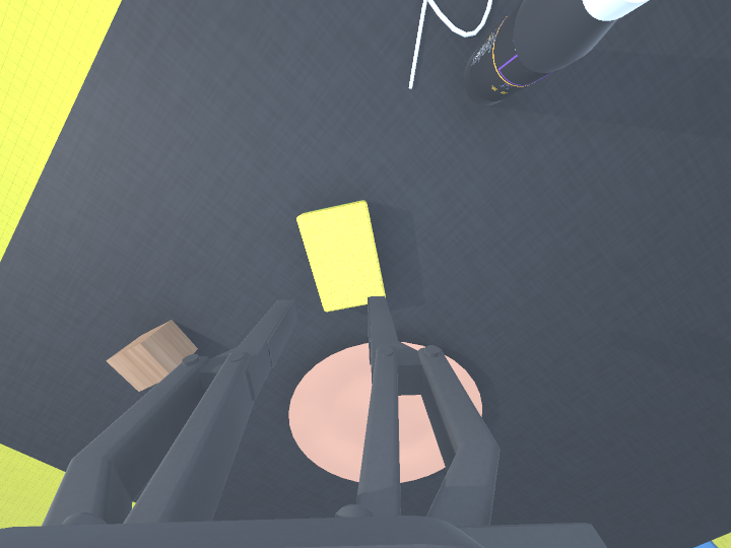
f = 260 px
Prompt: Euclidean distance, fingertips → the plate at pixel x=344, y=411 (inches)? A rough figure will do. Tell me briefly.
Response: Approximately 11 in.

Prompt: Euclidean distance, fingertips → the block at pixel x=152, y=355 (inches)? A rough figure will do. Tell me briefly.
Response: Approximately 10 in.

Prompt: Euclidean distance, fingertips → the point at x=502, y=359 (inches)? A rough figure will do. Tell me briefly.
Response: Approximately 11 in.

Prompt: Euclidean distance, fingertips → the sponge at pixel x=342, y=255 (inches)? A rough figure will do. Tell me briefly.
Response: Approximately 5 in.

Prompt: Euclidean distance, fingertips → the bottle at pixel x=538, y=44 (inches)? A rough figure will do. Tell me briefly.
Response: Approximately 7 in.

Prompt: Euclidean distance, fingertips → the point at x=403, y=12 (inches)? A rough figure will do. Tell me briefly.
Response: Approximately 9 in.

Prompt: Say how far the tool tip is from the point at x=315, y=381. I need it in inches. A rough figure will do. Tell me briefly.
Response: About 9 in straight-line.

